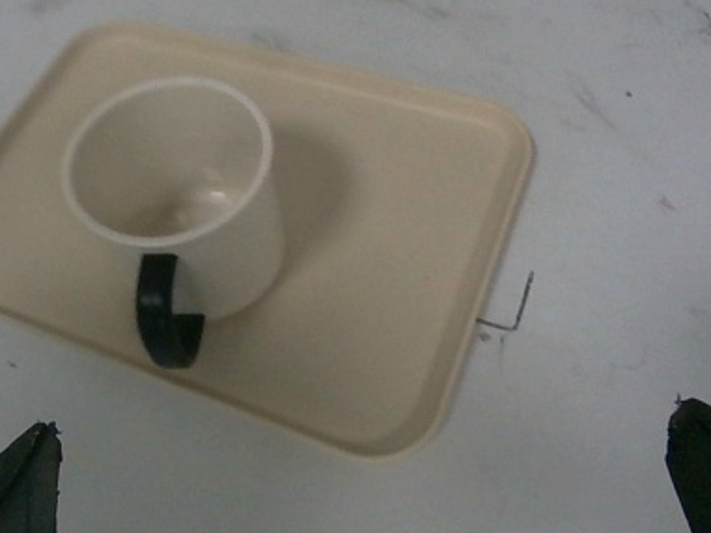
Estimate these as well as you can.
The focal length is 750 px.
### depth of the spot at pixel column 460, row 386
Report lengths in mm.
Approximately 364mm.

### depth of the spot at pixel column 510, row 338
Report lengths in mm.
Approximately 376mm.

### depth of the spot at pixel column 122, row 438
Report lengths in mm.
Approximately 350mm.

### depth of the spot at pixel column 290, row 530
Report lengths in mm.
Approximately 329mm.

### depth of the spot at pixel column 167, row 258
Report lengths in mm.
Approximately 309mm.

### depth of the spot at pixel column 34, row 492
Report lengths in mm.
Approximately 86mm.

